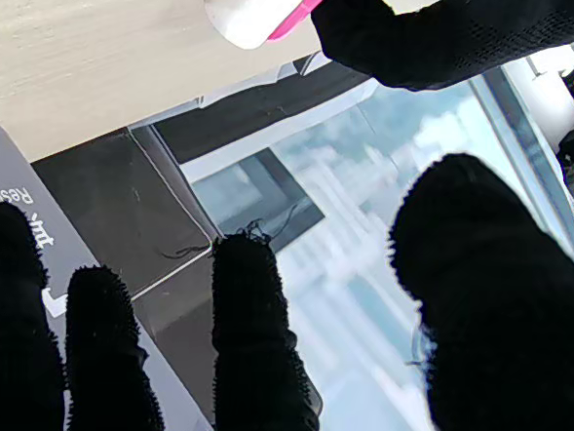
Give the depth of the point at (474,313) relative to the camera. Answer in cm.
7.1 cm
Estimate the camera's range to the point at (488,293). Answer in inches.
2.8 in
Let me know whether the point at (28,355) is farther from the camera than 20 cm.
Nope
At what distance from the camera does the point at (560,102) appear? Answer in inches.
202.8 in
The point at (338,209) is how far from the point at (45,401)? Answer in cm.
70.3 cm
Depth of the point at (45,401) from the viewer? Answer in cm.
9.5 cm
